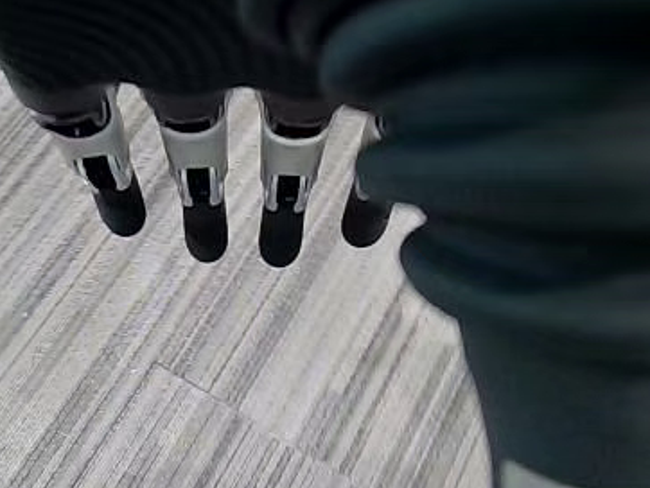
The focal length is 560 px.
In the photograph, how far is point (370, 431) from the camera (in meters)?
0.593

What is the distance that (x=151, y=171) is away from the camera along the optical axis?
2.153 feet

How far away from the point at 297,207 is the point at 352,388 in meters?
0.458

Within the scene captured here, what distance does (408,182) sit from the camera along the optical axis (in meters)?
0.068

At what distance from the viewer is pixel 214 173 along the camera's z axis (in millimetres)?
168

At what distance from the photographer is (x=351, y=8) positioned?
64 mm

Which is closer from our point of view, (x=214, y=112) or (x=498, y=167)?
(x=498, y=167)

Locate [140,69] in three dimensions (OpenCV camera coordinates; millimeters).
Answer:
(-29, -27, 90)

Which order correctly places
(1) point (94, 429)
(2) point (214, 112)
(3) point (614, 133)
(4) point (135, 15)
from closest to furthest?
(3) point (614, 133), (4) point (135, 15), (2) point (214, 112), (1) point (94, 429)

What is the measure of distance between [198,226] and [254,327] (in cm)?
43.3

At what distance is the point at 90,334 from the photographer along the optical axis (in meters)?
0.562

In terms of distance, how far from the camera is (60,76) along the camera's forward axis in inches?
3.62

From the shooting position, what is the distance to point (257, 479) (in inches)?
21.37

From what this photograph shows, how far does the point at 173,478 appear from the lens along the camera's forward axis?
0.523 metres

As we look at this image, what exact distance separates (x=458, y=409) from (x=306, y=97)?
1.939 ft

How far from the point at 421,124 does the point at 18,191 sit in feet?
2.123

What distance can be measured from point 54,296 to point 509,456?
588 mm

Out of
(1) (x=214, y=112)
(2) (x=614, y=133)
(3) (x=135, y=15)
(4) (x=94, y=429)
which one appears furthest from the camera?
(4) (x=94, y=429)

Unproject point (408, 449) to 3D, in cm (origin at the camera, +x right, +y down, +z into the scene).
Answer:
(9.1, 22.2, 59.5)

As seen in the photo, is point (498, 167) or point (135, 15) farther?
point (135, 15)

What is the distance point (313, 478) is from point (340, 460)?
1.38 inches

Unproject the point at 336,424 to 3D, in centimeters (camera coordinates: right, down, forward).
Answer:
(1.4, 19.4, 58.7)

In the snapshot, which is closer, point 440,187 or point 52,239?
point 440,187
